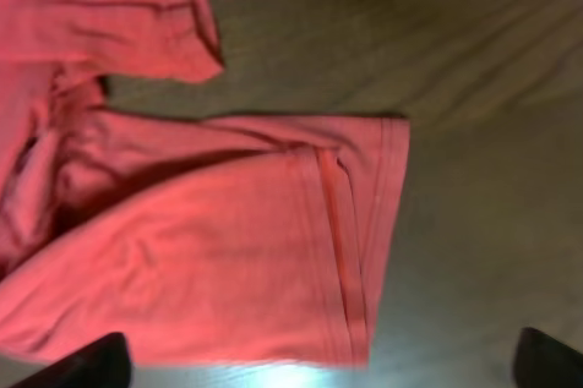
- Determine the left-right offset of the red cloth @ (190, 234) from the fingertips. (Unit: cm) Tell me briefly.
- Approximately 8.9 centimetres to the left.
- Looking down the gripper's axis, how far ahead of the tips is the red cloth? (Unit: cm) Tell me briefly.
- Approximately 17.2 centimetres.
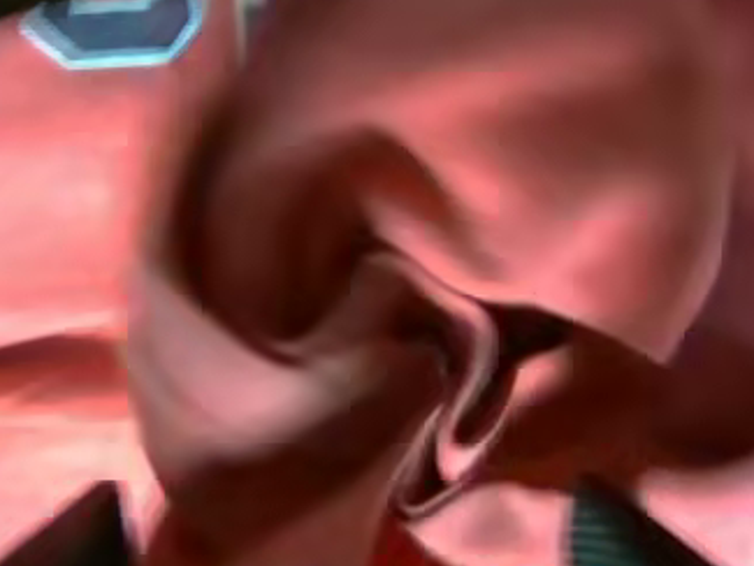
- Determine the left-right offset of the red cloth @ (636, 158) from the fingertips. (Unit: cm) Tell me briefly.
- Approximately 4.2 centimetres to the right.
- Looking down the gripper's axis, how far ahead of the tips is the red cloth? (Unit: cm) Tell me briefly.
- Approximately 3.4 centimetres.
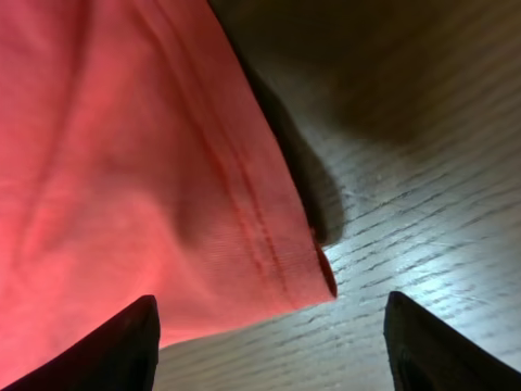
- Determine the left-right offset of the red cloth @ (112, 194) from the fingertips. (Unit: cm) Tell me briefly.
- Approximately 5.8 centimetres to the left.
- Looking down the gripper's axis, how far ahead of the tips is the red cloth? (Unit: cm) Tell me briefly.
- Approximately 4.5 centimetres.
